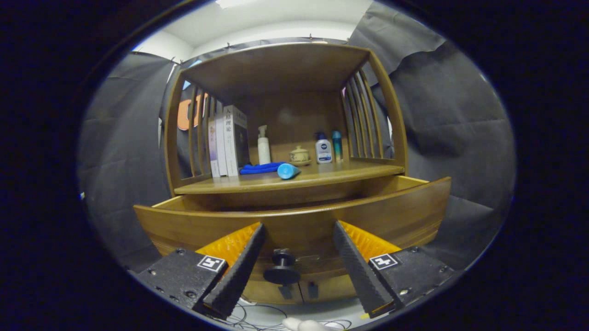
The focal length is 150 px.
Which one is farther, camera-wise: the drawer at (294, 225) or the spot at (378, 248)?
the drawer at (294, 225)
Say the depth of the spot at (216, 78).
roughly 35.4cm
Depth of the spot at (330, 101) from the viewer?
roughly 62.8cm
